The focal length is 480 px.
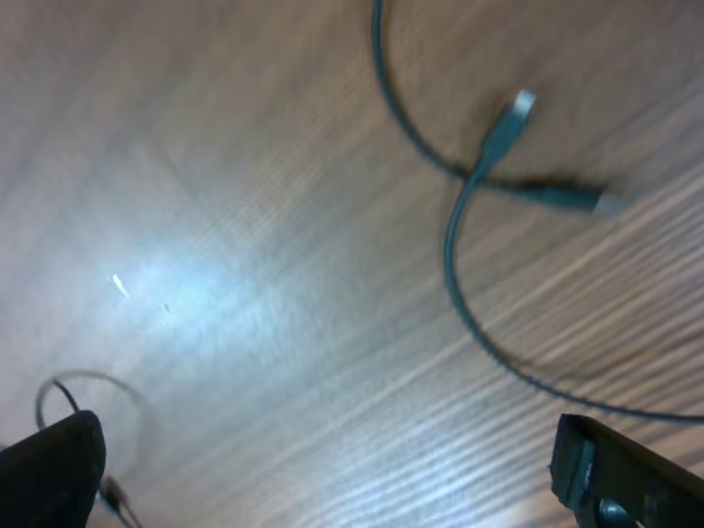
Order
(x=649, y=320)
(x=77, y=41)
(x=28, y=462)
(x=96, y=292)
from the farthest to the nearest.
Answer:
(x=96, y=292) > (x=77, y=41) > (x=649, y=320) > (x=28, y=462)

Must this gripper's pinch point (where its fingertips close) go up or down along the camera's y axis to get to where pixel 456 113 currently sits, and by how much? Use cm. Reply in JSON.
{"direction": "up", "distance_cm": 10.9}

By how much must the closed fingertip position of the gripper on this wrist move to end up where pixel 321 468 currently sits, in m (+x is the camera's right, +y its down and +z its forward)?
(-0.017, 0.107, 0.232)

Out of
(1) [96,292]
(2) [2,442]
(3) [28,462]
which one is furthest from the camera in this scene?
(2) [2,442]

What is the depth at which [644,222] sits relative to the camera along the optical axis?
0.747 ft

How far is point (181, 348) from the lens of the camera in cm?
33.0

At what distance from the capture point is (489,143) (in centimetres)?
23.4

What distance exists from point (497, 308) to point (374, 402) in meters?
0.098

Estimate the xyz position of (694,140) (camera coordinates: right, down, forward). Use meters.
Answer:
(0.150, -0.055, 0.212)

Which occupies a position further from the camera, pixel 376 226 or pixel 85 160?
pixel 85 160

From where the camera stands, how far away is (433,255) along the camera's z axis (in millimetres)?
261

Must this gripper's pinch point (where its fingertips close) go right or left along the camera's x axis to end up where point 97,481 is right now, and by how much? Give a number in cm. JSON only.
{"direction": "left", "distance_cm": 4.7}

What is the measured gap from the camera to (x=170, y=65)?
0.270 m

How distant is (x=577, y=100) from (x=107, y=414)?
38.8cm

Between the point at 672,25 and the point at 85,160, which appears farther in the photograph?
the point at 85,160

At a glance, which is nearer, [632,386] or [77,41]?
[632,386]

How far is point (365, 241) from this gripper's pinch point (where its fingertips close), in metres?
0.181

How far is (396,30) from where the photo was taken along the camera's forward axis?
232 millimetres

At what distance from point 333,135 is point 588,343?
0.570ft

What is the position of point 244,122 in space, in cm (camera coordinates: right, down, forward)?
(-6.1, -8.0, 26.8)

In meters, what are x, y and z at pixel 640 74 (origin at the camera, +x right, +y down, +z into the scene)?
(0.126, -0.083, 0.211)

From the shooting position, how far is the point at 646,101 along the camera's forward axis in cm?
21.3

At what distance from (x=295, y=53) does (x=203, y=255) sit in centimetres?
13.6

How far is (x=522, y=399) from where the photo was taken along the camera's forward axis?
0.271 metres

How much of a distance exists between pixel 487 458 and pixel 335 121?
0.217 m

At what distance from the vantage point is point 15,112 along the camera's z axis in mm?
311

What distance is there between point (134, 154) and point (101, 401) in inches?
7.99
